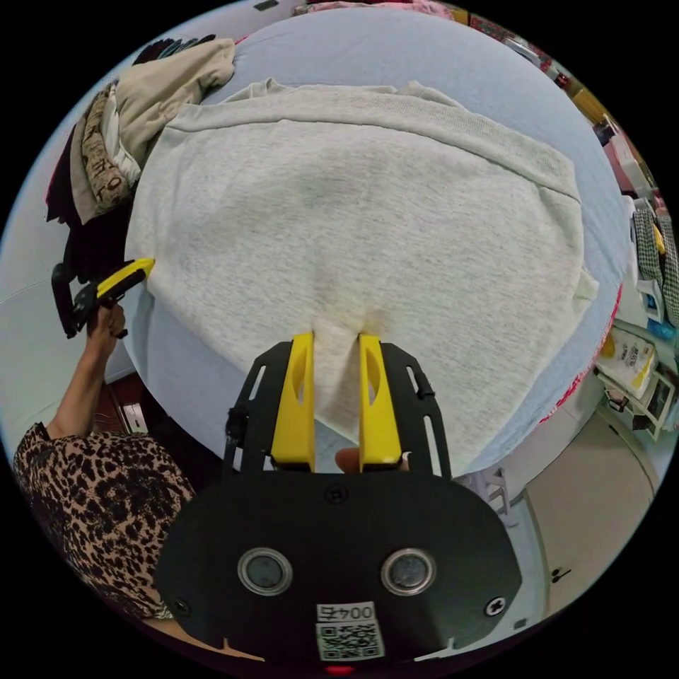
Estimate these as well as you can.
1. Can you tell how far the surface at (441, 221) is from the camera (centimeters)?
12 centimeters
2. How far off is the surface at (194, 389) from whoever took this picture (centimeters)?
31 centimeters
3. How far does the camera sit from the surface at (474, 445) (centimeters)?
14 centimeters
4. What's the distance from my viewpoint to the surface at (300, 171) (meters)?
0.12 meters
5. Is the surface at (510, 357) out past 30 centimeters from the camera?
no
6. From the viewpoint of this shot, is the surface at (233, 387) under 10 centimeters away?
no
